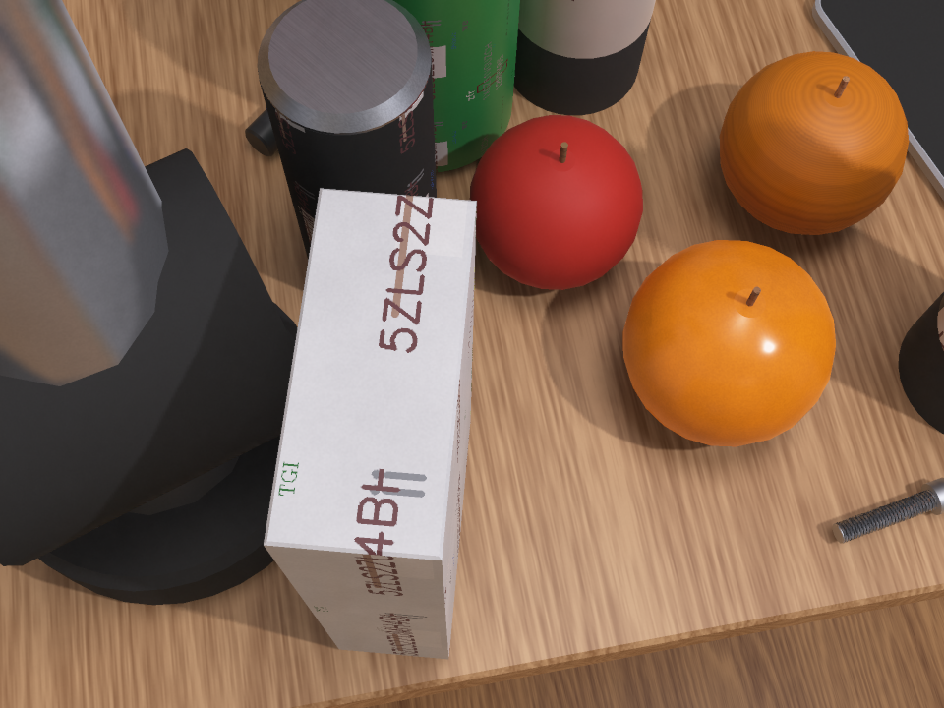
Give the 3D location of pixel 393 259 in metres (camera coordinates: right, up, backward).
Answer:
(-0.019, 0.023, -0.273)

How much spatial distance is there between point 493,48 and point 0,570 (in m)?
0.263

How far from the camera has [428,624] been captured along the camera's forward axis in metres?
0.332

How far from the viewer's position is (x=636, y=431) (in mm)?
436

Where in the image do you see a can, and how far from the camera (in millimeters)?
(349, 100), 333 millimeters

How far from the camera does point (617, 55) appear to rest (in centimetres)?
45.7

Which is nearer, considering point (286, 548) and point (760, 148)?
point (286, 548)

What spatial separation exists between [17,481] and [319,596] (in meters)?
0.087

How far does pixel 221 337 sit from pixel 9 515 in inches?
2.95

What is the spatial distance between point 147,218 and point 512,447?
7.26 inches

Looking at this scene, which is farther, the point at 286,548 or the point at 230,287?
the point at 230,287

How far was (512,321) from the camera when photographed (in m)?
0.453

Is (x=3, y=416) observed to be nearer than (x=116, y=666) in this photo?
Yes

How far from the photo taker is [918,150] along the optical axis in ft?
1.566

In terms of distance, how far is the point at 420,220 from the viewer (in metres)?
0.277

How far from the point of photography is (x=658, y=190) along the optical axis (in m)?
0.477

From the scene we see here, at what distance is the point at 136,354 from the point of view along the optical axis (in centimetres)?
30.4

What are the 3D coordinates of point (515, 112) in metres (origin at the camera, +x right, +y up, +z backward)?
(0.019, 0.105, -0.491)
